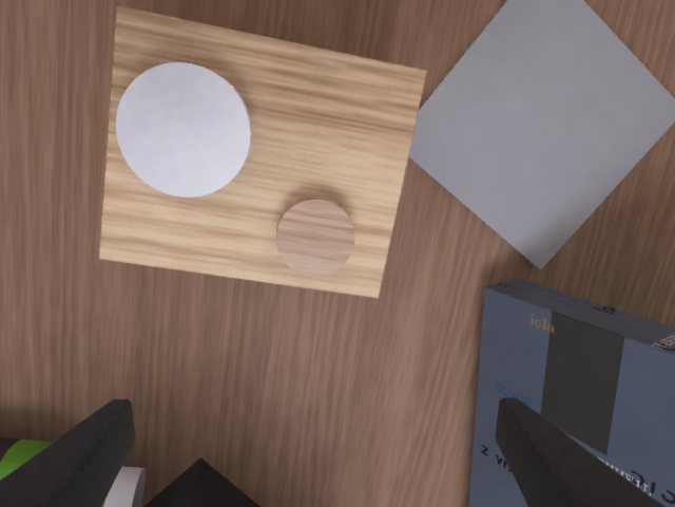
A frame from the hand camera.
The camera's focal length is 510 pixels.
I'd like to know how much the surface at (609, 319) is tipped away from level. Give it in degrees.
90
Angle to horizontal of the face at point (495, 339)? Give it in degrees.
63
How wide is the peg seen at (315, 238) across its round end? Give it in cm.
2.9
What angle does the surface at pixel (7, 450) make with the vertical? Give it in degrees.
1
